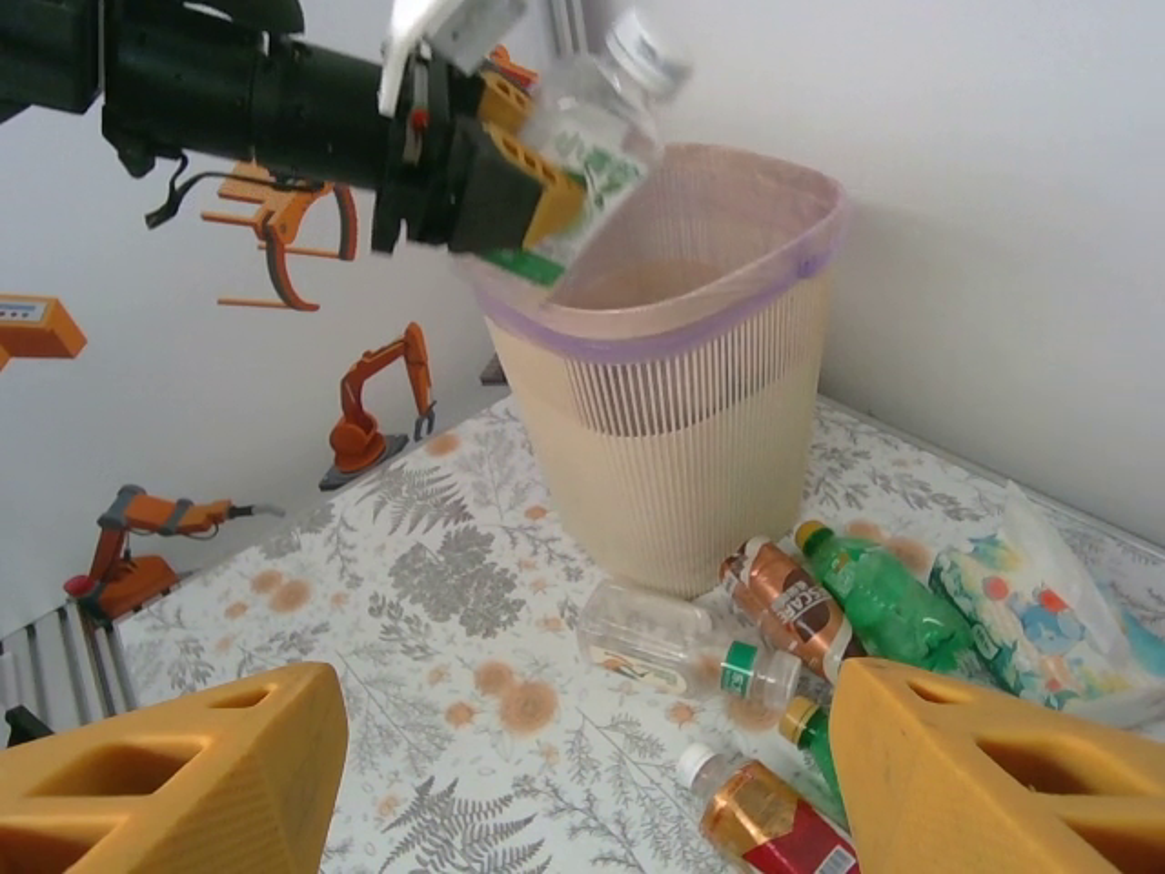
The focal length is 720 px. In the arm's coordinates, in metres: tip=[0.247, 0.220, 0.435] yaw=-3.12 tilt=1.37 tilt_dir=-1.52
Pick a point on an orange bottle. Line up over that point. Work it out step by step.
Orange bottle: pixel (758, 820)
Going straight down, the gripper lands: below the picture
Error right in the picture: about 0.046 m
Error up in the picture: about 0.138 m
Picture right, in the arm's axes = (cos(yaw), sin(yaw)) = (cos(-3.12), sin(-3.12)) = (-1.000, -0.022)
Picture up, in the arm's axes = (-sin(yaw), cos(yaw)) = (0.022, -1.000)
Move = error right * picture right + error up * picture up = 0.046 * (-1.000, -0.022) + 0.138 * (0.022, -1.000) = (-0.043, -0.139) m
New position = tip + move = (0.247, 0.220) + (-0.043, -0.139) = (0.204, 0.081) m
Distance to move = sqrt((-0.043)^2 + (-0.139)^2) = 0.145 m
Lined up before moving (within 0.02 m)? 0.145 >= 0.02, so no
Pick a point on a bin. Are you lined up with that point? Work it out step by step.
Bin: pixel (661, 374)
Going straight down, the gripper lands: below the picture
Error right in the picture: about 0.022 m
Error up in the picture: about 0.316 m
Picture right, in the arm's axes = (cos(yaw), sin(yaw)) = (cos(-3.12), sin(-3.12)) = (-1.000, -0.022)
Picture up, in the arm's axes = (-sin(yaw), cos(yaw)) = (0.022, -1.000)
Move = error right * picture right + error up * picture up = 0.022 * (-1.000, -0.022) + 0.316 * (0.022, -1.000) = (-0.015, -0.316) m
New position = tip + move = (0.247, 0.220) + (-0.015, -0.316) = (0.232, -0.096) m
Distance to move = sqrt((-0.015)^2 + (-0.316)^2) = 0.316 m
Lined up (within 0.02 m)? 0.316 >= 0.02, so no
